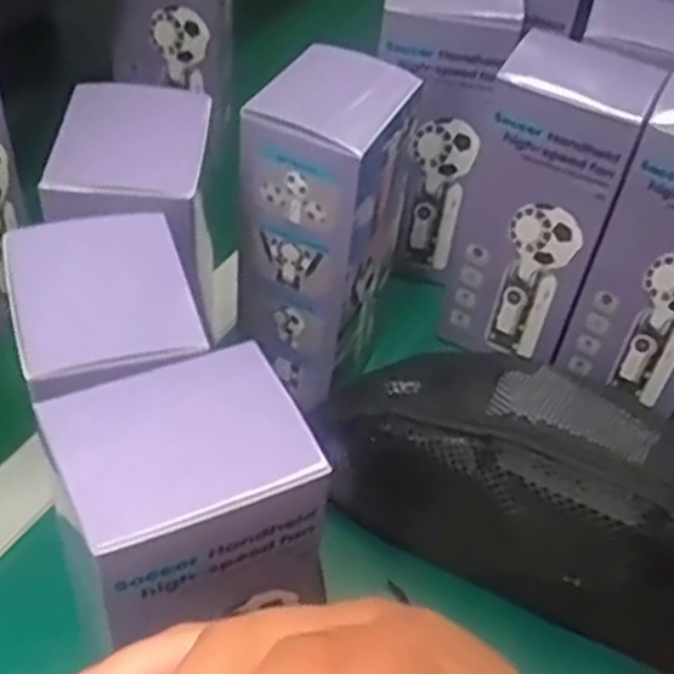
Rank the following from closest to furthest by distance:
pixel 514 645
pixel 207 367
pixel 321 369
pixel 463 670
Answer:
1. pixel 463 670
2. pixel 207 367
3. pixel 514 645
4. pixel 321 369

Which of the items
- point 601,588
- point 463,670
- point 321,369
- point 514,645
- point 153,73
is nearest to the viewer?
point 463,670

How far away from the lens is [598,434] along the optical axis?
461mm

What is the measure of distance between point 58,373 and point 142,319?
3.6 cm

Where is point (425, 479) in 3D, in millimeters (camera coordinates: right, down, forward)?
(44, 70, 447)

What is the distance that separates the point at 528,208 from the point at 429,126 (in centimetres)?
9.3

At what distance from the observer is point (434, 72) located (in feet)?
1.785

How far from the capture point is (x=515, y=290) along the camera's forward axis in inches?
22.02

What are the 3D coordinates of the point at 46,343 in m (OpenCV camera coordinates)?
(-0.101, 0.002, 0.318)

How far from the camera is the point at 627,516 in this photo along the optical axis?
0.416 m

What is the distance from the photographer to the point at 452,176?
592 millimetres

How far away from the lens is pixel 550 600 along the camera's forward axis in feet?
1.473

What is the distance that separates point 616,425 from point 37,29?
2.295ft

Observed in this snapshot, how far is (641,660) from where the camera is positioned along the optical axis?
0.456 meters

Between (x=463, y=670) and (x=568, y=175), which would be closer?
(x=463, y=670)

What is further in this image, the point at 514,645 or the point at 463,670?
the point at 514,645

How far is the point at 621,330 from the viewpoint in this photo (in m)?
0.545

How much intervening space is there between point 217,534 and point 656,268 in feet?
1.061

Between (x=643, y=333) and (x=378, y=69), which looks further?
(x=643, y=333)

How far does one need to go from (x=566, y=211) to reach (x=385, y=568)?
8.74 inches

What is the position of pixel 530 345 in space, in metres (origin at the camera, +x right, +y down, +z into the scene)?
(0.123, 0.006, 0.580)

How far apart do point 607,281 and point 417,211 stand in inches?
5.65

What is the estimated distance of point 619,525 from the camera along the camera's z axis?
0.417m
